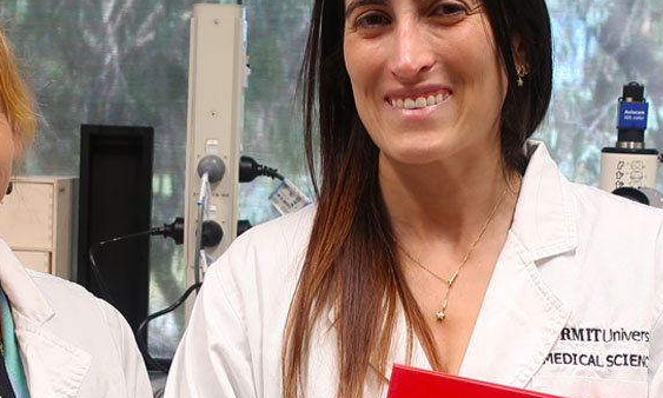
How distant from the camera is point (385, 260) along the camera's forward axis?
113 cm

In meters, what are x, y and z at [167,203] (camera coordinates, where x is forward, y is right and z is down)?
(2.41, -0.42, 0.01)

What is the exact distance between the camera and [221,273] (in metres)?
1.13

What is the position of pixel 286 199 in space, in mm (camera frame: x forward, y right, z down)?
(1803, -86, 2)

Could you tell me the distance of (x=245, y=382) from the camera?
1.06m

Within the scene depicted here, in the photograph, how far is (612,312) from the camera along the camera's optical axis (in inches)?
43.1

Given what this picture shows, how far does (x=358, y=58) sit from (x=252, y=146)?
4.57ft

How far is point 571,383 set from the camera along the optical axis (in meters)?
1.07

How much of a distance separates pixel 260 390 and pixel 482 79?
0.42 meters

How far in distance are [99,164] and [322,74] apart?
1.27 metres

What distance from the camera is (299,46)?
244cm

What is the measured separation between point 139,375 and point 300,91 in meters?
0.43

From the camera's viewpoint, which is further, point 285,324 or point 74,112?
point 74,112

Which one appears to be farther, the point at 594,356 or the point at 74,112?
the point at 74,112

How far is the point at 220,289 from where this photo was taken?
1.11 m

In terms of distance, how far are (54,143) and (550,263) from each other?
1.61 m

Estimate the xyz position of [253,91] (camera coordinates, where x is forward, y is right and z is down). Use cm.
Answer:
(244, -20, -27)

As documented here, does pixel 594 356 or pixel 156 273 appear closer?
pixel 594 356

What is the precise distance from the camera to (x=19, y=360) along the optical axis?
1.15m

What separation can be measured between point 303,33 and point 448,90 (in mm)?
1423

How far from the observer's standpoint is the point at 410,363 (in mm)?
1065
